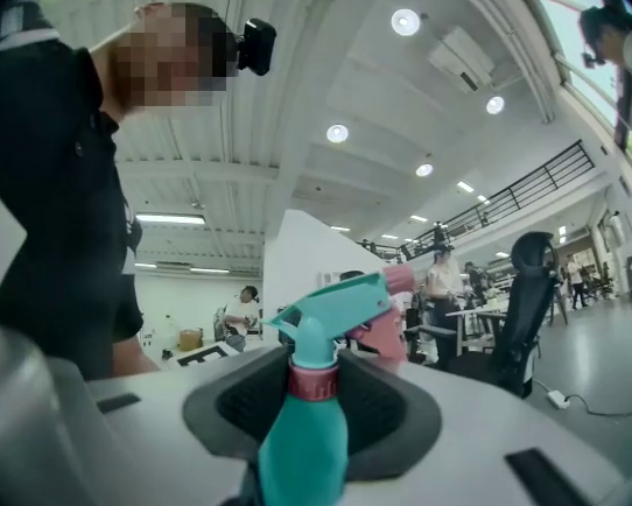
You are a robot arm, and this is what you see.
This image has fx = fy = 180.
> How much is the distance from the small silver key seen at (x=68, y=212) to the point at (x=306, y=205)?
I can't find the small silver key in this picture.
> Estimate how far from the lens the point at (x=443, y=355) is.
2.4 ft
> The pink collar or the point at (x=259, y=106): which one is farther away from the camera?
the point at (x=259, y=106)
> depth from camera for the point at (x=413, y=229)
22.4 ft
